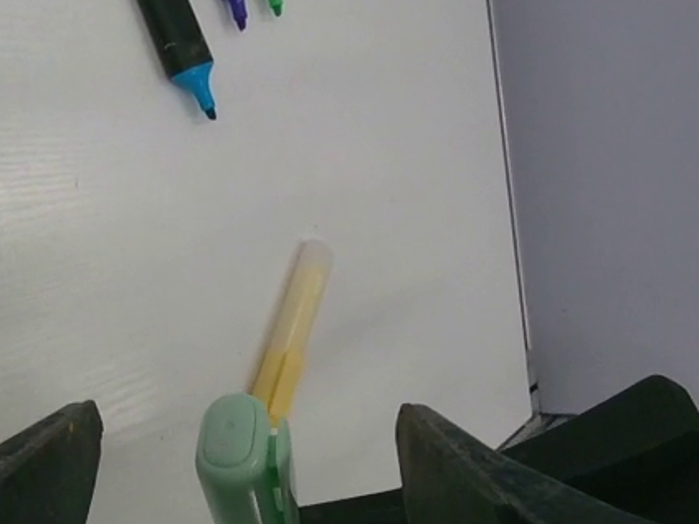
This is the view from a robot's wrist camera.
Which way, and how far, should the hand shift sideways to be centered on the pastel yellow pen at (x=293, y=328)?
Answer: 1.9 cm to the right.
What is the depth gap between the gripper fingertips and the pastel yellow pen at (x=293, y=328), along the approach direction only?
a: 25.8 cm b: 16.6 cm
Answer: b
I need the distance between the fingertips and the cap at (x=242, y=468).
a: 2.4 cm b: 3.9 cm
Answer: a
